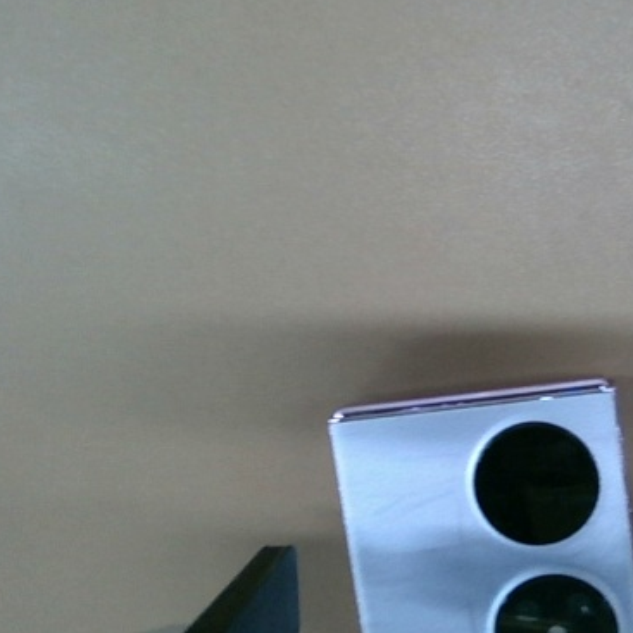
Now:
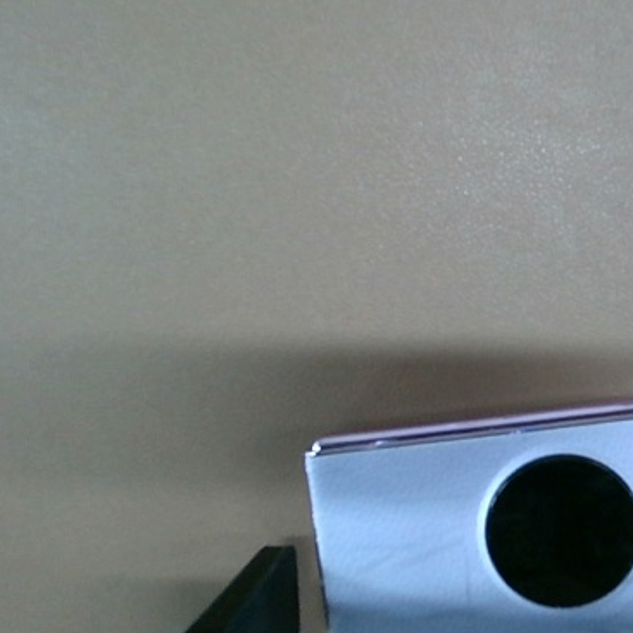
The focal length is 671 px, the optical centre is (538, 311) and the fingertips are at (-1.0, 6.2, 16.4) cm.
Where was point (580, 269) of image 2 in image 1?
[553, 268]
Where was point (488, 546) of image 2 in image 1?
[476, 495]
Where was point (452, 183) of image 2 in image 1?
[446, 196]
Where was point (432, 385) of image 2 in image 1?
[432, 364]
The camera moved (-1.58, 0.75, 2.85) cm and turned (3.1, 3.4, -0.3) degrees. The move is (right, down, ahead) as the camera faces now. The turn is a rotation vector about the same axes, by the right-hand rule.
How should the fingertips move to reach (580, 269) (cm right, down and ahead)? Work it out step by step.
Match in image 1: (553, 268)
Lens distortion: small
Without the rotation = (553, 268) rotated by (-3.1, -3.4, 0.3) degrees = (513, 304)
Shift in x = 513 − 580 = -67 px
Pixels from centre = 513 − 538 = -25 px
Depth = (focal length × move right − pixels from centre × move ahead) / shift = (671 × (-1.58) − (-25) × 2.85) / (-67) = (-1060.18 − (-71.25)) / (-67) = -988.93 / (-67) = 14.8 cm
Right of the camera = (x − centre x) × depth / focal length = (580 − 538) × 14.8 / 671 = 0.9 cm
Down from the camera = (y − centre y) × depth / focal length = (269 − 311) × 14.8 / 671 = -0.9 cm
Offset = (right, down, depth) − fingertips = (0.9, -0.9, 14.8) − (-1.0, 6.2, 16.4) = (1.9, -7.1, -1.6) cm
Would closing now pinch that exact spot? no
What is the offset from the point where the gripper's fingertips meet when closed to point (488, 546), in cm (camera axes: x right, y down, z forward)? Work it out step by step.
Match in image 1: (476, 495)
Lens distortion: small
Without the rotation = (476, 495) rotated by (-3.1, -3.4, 0.3) degrees = (433, 536)
Shift in x = 433 − 488 = -55 px
Pixels from centre = 433 − 538 = -105 px
Depth = (focal length × move right − pixels from centre × move ahead) / shift = (671 × (-1.58) − (-105) × 2.85) / (-55) = (-1060.18 − (-299.25)) / (-55) = -760.93 / (-55) = 13.8 cm
Right of the camera = (x − centre x) × depth / focal length = (488 − 538) × 13.8 / 671 = -1.0 cm
Down from the camera = (y − centre y) × depth / focal length = (546 − 311) × 13.8 / 671 = 4.8 cm
Offset = (right, down, depth) − fingertips = (-1.0, 4.8, 13.8) − (-1.0, 6.2, 16.4) = (0.0, -1.4, -2.6) cm
Would closing now pinch that exact spot? maybe
